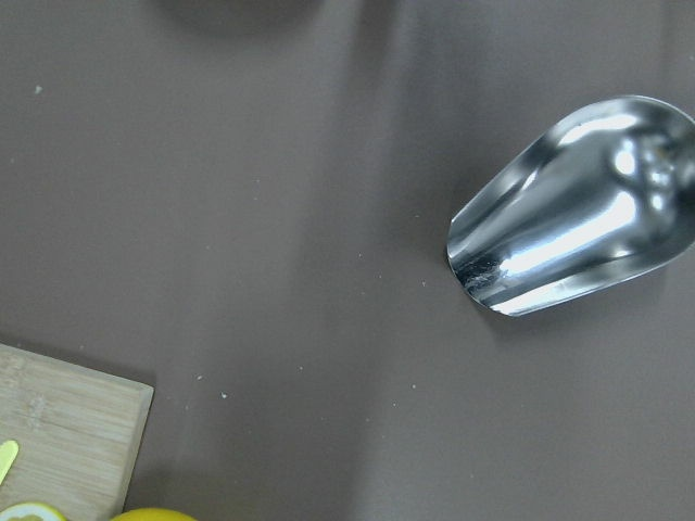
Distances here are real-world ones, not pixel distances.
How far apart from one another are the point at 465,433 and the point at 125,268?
23.9 centimetres

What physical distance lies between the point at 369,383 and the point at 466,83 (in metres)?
0.202

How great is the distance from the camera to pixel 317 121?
0.331 m

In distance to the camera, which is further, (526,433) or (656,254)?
(526,433)

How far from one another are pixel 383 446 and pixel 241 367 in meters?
0.100

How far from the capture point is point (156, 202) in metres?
0.333

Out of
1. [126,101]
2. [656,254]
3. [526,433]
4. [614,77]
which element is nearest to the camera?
[656,254]

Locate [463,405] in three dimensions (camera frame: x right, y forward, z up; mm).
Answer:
(69, 303, -89)

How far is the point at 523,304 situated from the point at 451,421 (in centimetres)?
8.3

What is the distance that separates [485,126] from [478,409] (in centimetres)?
17.8

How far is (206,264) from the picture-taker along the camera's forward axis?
326 millimetres

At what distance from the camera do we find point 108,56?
348mm

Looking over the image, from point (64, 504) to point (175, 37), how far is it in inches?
12.09

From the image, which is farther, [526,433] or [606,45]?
[606,45]

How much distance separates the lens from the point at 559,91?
1.056ft

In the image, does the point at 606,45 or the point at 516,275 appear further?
the point at 606,45

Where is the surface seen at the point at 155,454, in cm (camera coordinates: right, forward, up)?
(-12.1, 31.4, -12.2)

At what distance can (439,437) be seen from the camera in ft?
0.992

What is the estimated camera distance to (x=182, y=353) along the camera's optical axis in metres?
0.320

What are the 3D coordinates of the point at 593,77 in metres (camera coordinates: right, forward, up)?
(0.157, 0.321, 0.116)

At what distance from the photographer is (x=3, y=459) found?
0.302 metres

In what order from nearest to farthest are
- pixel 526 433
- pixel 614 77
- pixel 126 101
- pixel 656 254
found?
pixel 656 254, pixel 526 433, pixel 614 77, pixel 126 101

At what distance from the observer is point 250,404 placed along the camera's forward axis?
0.313m
